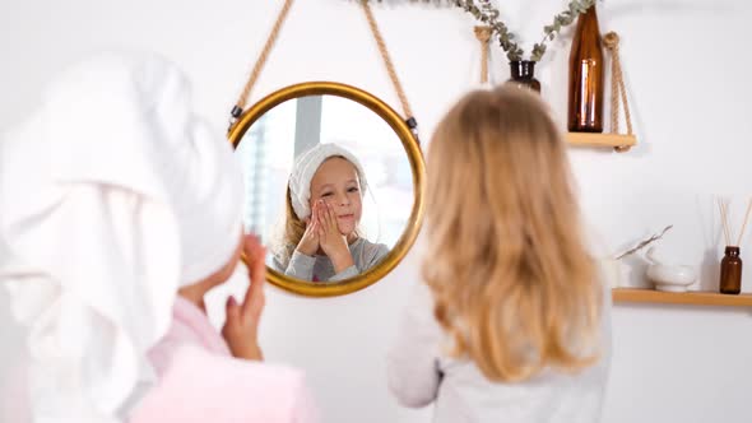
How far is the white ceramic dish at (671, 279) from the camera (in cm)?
192.3
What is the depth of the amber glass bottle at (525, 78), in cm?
193.0
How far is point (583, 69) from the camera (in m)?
1.960
